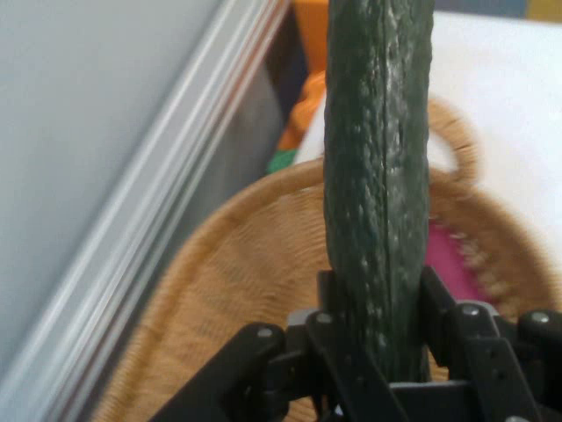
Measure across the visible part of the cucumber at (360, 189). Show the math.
Physical span ≈ 3.2 cm
Opposite edges: (324, 189), (428, 191)
Apparent span = √((428 − 324)² + (191 − 189)²) = 104 px
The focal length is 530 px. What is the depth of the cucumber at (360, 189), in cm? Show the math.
Distance from the camera = focal length × physical span / apparent span = 530 × 3.2 / 104 = 16.3 cm
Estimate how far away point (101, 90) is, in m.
0.527
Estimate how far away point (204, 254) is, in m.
0.385
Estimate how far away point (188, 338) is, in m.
0.384
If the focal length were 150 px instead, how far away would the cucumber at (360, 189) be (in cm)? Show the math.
Distance from the camera = focal length × physical span / apparent span = 150 × 3.2 / 104 = 4.6 cm
